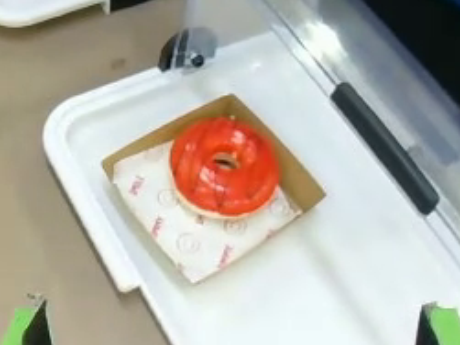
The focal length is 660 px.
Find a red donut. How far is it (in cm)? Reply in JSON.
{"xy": [226, 171], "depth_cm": 53.9}
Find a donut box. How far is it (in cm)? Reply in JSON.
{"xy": [202, 244], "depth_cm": 53.0}
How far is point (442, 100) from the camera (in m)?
0.438
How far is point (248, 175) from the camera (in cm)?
53.6
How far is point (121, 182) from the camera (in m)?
0.547
